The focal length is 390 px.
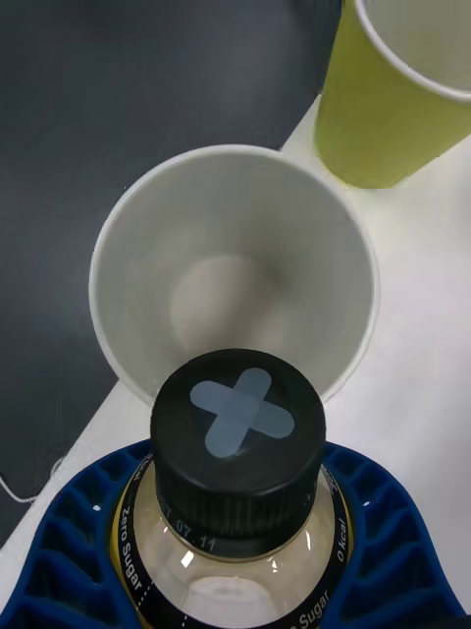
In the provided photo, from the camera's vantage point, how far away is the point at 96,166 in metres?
1.31

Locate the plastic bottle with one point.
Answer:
(238, 490)

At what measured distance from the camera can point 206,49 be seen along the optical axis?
135.2cm

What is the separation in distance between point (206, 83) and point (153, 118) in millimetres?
225

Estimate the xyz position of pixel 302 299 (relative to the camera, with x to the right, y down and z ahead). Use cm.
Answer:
(7.8, -2.0, 44.1)

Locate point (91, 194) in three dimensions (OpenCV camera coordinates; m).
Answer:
(-0.481, -0.413, 1.299)

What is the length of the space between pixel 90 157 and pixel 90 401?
82.0cm

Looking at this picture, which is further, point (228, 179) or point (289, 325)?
point (289, 325)

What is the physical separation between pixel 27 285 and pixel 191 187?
114.8 centimetres

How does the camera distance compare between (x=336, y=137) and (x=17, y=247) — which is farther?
(x=17, y=247)

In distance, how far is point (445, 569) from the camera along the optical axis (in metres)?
0.48

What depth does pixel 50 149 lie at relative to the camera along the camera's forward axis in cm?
132.4

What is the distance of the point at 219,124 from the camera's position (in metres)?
1.32

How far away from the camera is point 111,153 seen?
131.4 cm

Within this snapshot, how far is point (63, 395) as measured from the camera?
1.23 m

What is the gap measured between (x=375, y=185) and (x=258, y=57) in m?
1.12

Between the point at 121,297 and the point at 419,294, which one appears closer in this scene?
the point at 121,297

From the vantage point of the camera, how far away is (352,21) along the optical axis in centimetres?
30.7
